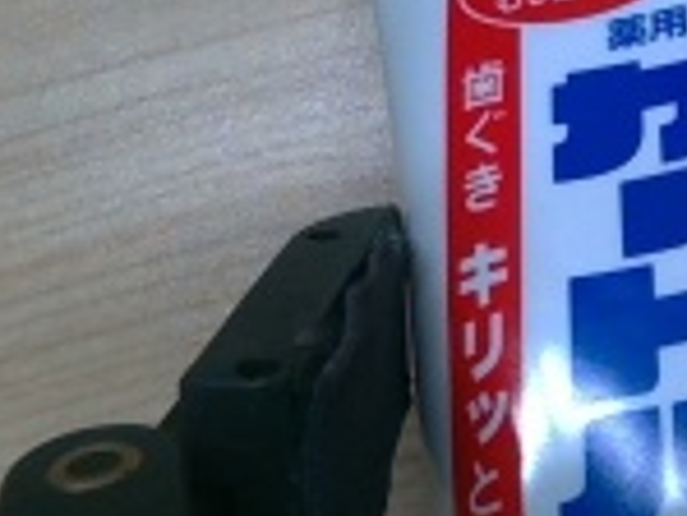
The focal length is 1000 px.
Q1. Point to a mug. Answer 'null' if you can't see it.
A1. null

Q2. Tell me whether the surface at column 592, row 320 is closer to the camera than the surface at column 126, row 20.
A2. Yes

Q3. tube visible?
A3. Yes

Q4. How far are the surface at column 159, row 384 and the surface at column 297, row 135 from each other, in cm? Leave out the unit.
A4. 3.4

